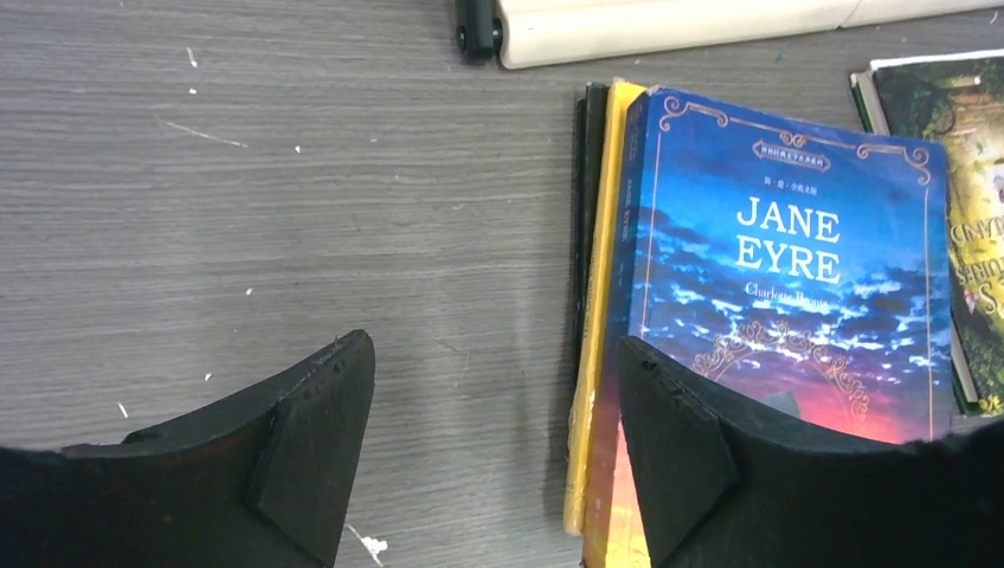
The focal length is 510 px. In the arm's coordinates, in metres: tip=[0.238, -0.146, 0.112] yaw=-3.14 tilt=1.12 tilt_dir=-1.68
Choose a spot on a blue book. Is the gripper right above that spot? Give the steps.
Blue book: pixel (779, 278)
Spot straight below the gripper: (450, 371)
Offset right in the image: about 0.134 m
Offset up in the image: about 0.039 m
Image right, in the arm's axes = (cos(yaw), sin(yaw)) = (cos(-3.14), sin(-3.14)) = (-1.000, -0.002)
Image up, in the arm's axes = (-sin(yaw), cos(yaw)) = (0.002, -1.000)
Move = offset right * image right + offset up * image up = 0.134 * (-1.000, -0.002) + 0.039 * (0.002, -1.000) = (-0.134, -0.039) m
Target = tip + move = (0.238, -0.146) + (-0.134, -0.039) = (0.104, -0.185) m
Length of the move = sqrt((-0.134)^2 + (-0.039)^2) = 0.140 m
Lined up (within 0.02 m)? 0.140 >= 0.02, so no
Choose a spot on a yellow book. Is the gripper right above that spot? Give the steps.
Yellow book: pixel (625, 91)
Spot straight below the gripper: (450, 371)
Offset right in the image: about 0.079 m
Offset up in the image: about 0.138 m
Image right, in the arm's axes = (cos(yaw), sin(yaw)) = (cos(-3.14), sin(-3.14)) = (-1.000, -0.002)
Image up, in the arm's axes = (-sin(yaw), cos(yaw)) = (0.002, -1.000)
Move = offset right * image right + offset up * image up = 0.079 * (-1.000, -0.002) + 0.138 * (0.002, -1.000) = (-0.079, -0.138) m
Target = tip + move = (0.238, -0.146) + (-0.079, -0.138) = (0.159, -0.284) m
Length of the move = sqrt((-0.079)^2 + (-0.138)^2) = 0.159 m
Lined up (within 0.02 m)? 0.159 >= 0.02, so no
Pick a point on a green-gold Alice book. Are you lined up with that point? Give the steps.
Green-gold Alice book: pixel (928, 97)
Spot straight below the gripper: (450, 371)
Offset right in the image: about 0.293 m
Offset up in the image: about 0.175 m
Image right, in the arm's axes = (cos(yaw), sin(yaw)) = (cos(-3.14), sin(-3.14)) = (-1.000, -0.002)
Image up, in the arm's axes = (-sin(yaw), cos(yaw)) = (0.002, -1.000)
Move = offset right * image right + offset up * image up = 0.293 * (-1.000, -0.002) + 0.175 * (0.002, -1.000) = (-0.293, -0.176) m
Target = tip + move = (0.238, -0.146) + (-0.293, -0.176) = (-0.055, -0.322) m
Length of the move = sqrt((-0.293)^2 + (-0.176)^2) = 0.342 m
Lined up (within 0.02 m)? 0.342 >= 0.02, so no
